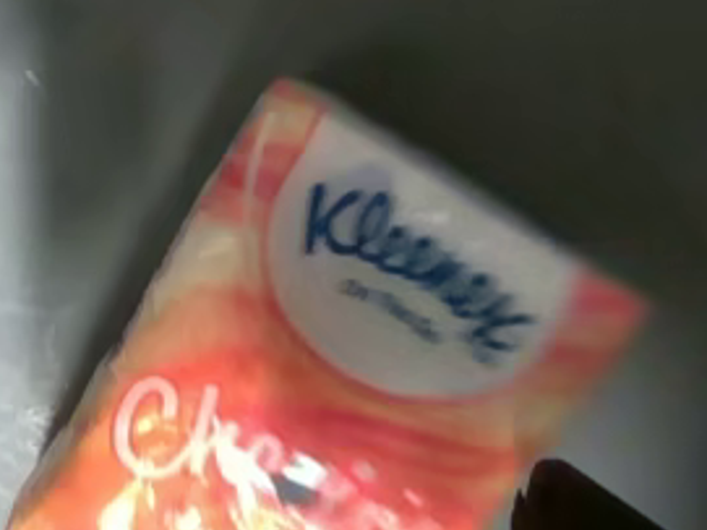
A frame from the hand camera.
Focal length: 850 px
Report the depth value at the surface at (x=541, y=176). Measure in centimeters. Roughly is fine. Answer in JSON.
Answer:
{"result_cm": 13}
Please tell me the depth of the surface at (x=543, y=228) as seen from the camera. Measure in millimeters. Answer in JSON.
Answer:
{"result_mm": 130}
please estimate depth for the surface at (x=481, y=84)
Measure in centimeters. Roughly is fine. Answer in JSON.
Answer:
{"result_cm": 12}
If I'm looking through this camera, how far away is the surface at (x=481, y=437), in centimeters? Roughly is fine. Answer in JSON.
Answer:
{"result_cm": 11}
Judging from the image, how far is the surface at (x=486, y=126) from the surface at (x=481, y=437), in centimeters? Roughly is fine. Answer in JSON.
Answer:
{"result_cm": 5}
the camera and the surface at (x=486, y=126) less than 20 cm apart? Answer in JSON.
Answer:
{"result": true}
